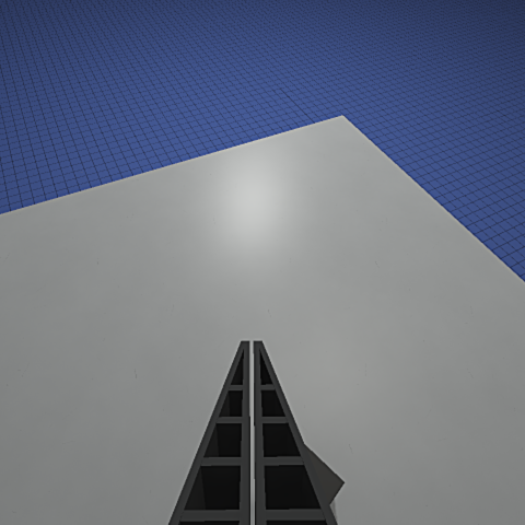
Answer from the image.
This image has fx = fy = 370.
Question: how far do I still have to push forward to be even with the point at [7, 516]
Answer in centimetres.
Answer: 9

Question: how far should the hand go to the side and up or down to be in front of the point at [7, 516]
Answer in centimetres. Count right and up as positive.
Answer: (-21, -26)

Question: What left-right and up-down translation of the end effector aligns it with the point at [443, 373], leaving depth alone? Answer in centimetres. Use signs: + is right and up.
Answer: (21, -22)

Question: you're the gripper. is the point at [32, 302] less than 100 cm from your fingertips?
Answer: yep

